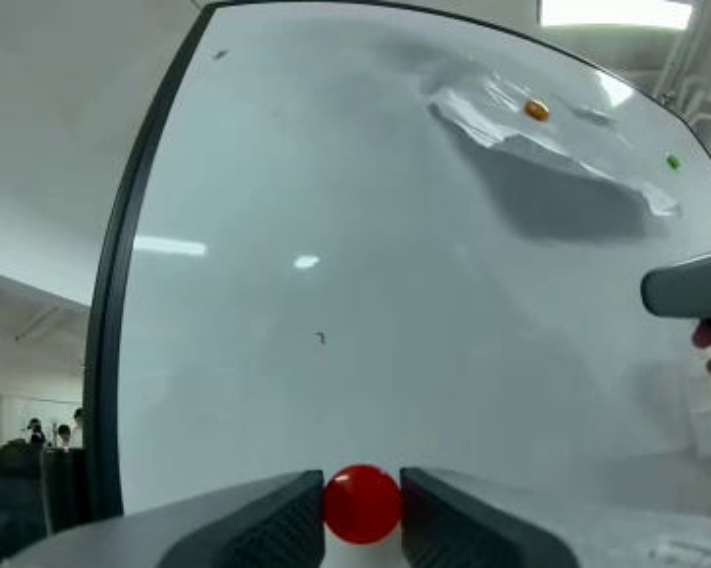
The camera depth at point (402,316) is 0.154 m.
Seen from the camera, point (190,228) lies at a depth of 0.158 m.
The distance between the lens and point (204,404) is 0.119 m.
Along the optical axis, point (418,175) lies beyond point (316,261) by 0.042 m.
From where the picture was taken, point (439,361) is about 0.146 m away.
